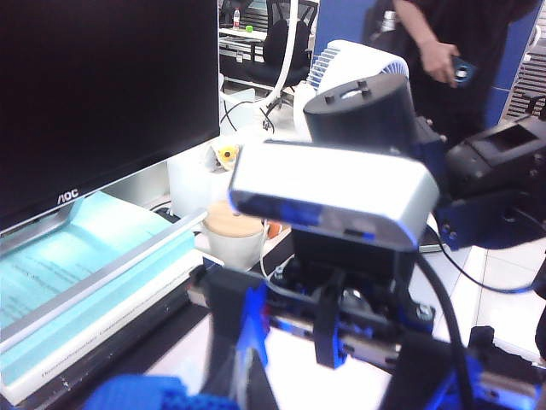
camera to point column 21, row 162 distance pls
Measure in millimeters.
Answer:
around 350 mm
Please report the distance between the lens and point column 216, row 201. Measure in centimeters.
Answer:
around 63.3 cm
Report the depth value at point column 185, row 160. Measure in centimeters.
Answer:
around 64.7 cm
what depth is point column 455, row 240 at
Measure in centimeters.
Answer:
around 22.4 cm
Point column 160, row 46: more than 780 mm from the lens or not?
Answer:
no
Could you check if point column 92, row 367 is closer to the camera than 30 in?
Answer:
yes
